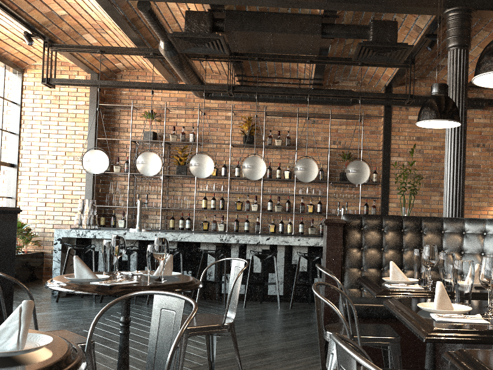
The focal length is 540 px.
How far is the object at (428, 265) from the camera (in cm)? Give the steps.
Edges: (429, 245), (429, 290)
Real size ≈ 27.2 cm
Apparent size = 290 - 245 = 45 px
Depth = focal length * real size / apparent size = 540 * 27.2 / 45 = 326.4 cm
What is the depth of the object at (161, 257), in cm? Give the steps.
Edges: (161, 237), (161, 282)
Real size ≈ 25.4 cm
Apparent size = 282 - 237 = 45 px
Depth = focal length * real size / apparent size = 540 * 25.4 / 45 = 304.8 cm
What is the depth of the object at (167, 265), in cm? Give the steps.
Edges: (143, 271), (173, 260)
Real size ≈ 19.1 cm
Apparent size = sqrt((173 - 143)^2 + (271 - 260)^2) = 32 px
Depth = focal length * real size / apparent size = 540 * 19.1 / 32 = 322.3 cm
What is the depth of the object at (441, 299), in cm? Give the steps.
Edges: (436, 281), (469, 311)
Real size ≈ 19.3 cm
Apparent size = sqrt((469 - 436)^2 + (311 - 281)^2) = 45 px
Depth = focal length * real size / apparent size = 540 * 19.3 / 45 = 231.6 cm
